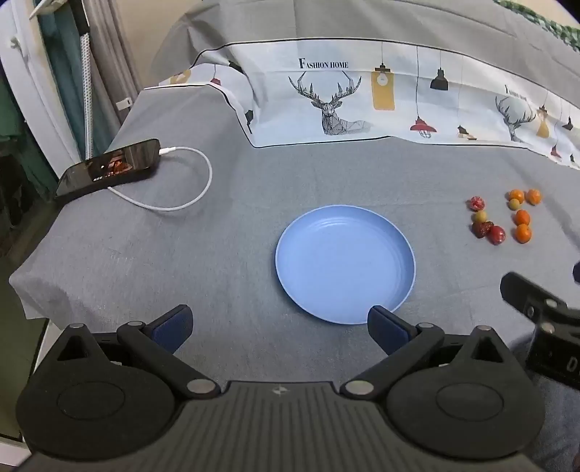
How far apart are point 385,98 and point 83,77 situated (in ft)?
2.613

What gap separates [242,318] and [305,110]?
53.1 cm

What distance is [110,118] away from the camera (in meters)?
0.677

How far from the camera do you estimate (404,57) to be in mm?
516

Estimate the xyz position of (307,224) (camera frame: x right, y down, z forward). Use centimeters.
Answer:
(3.9, -2.8, 41.1)

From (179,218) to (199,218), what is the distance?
3.8 centimetres

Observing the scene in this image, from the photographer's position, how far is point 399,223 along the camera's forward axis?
1.386ft

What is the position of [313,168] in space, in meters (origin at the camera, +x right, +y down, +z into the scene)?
(0.061, -0.147, 0.522)

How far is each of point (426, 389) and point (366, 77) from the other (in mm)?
719

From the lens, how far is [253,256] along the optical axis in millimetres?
381

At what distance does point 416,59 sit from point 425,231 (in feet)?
1.556

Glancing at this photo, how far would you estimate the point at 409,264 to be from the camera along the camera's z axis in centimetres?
35.0

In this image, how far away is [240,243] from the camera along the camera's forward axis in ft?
1.276

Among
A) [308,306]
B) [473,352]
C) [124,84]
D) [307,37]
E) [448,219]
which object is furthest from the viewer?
[124,84]

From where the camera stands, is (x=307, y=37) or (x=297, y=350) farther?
(x=307, y=37)

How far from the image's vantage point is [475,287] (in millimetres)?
331

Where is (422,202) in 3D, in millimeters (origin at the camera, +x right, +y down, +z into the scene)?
(258, -75, 447)

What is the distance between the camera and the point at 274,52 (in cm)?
54.1

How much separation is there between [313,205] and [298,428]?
0.426 metres

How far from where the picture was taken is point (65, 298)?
0.199m

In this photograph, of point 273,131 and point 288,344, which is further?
point 273,131

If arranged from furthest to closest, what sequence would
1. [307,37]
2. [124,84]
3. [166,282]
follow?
[124,84] > [307,37] > [166,282]
